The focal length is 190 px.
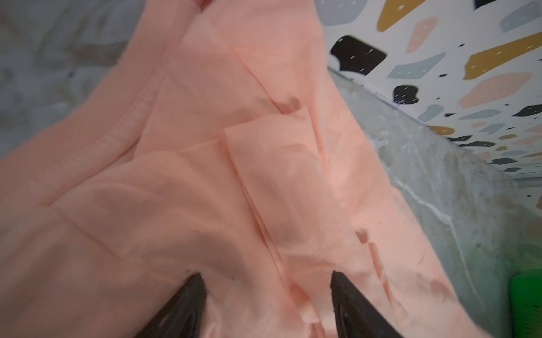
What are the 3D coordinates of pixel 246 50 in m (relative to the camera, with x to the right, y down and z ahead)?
(-0.014, -0.077, 0.124)

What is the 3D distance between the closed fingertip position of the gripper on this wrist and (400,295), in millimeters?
171

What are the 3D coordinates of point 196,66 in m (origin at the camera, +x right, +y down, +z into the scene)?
(-0.041, -0.059, 0.109)

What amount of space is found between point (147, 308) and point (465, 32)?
0.932 feet

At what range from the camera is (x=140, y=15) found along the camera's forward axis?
0.099 m

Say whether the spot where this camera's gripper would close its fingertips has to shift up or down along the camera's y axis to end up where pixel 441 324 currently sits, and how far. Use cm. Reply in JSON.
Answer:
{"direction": "down", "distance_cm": 10.6}

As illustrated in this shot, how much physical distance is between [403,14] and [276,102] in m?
0.125

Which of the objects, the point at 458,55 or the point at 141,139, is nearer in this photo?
the point at 141,139

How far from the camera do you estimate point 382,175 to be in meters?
0.177

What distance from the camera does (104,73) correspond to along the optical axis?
9.0 centimetres

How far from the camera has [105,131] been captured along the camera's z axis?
3.44 inches

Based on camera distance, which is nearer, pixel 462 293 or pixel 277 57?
pixel 277 57

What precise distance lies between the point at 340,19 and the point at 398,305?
0.248 metres

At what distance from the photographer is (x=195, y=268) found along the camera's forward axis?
9.3 centimetres

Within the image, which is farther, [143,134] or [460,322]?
[460,322]

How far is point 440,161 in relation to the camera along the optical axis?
268 millimetres

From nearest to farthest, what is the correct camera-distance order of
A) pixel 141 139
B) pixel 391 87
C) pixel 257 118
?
pixel 141 139, pixel 257 118, pixel 391 87

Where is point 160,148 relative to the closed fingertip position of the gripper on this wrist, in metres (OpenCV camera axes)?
(-0.053, -0.064, 0.002)

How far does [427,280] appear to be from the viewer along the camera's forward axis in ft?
0.692

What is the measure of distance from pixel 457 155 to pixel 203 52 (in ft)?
1.272

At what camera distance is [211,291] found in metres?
0.094

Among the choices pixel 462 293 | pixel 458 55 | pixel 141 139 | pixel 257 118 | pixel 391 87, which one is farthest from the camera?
pixel 462 293

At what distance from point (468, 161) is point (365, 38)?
308 millimetres

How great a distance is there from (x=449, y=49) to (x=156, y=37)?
9.55 inches

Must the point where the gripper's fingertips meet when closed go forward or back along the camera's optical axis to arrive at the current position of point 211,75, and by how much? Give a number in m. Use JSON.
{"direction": "forward", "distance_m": 0.019}

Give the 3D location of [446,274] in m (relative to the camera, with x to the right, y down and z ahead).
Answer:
(0.233, 0.119, 0.247)

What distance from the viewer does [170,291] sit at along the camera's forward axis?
0.086m
